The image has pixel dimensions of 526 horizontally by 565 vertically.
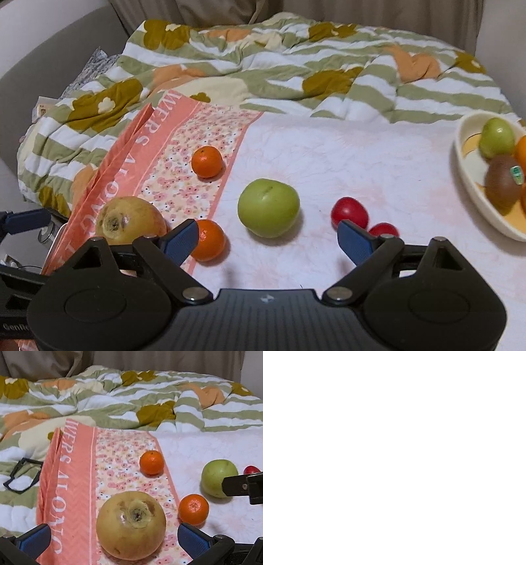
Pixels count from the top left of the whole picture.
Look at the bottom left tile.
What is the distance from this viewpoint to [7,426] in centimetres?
70.3

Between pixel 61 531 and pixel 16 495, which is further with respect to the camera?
pixel 16 495

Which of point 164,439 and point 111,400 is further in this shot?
point 111,400

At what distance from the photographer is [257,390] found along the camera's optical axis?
113.9 cm

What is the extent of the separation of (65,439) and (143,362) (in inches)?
47.40

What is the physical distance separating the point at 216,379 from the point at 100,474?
1192 millimetres

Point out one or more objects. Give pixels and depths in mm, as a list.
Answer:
- striped floral quilt (87,399): 858 mm
- coral flowered towel (81,486): 276 mm
- yellow-brown pear (131,525): 170 mm

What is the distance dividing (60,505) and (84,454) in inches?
4.30

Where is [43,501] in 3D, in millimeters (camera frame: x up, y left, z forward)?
(-52, 108, 226)

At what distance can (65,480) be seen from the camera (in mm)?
280

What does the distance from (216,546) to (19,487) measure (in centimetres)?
57.6

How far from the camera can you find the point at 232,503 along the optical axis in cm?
24.9

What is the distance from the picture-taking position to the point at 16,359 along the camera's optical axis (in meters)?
1.026

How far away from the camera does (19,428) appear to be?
682mm

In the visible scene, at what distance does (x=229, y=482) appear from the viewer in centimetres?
17.6

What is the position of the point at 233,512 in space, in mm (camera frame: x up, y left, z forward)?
(-69, -138, 240)

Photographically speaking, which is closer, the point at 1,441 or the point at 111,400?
the point at 1,441

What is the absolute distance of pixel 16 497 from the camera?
0.487 m
